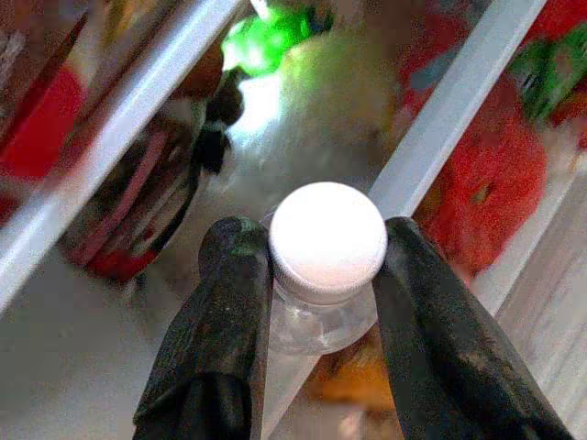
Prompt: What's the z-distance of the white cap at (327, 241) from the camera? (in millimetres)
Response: It's roughly 88 mm from the lens.

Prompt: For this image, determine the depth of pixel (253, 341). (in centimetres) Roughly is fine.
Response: Depth: 6 cm.

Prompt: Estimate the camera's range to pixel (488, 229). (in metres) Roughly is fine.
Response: Its depth is about 0.34 m.

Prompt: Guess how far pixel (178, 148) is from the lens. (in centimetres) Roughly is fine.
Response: Looks like 41 cm.

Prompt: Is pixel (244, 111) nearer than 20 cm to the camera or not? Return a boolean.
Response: False

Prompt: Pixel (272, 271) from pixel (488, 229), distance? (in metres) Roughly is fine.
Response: roughly 0.30 m

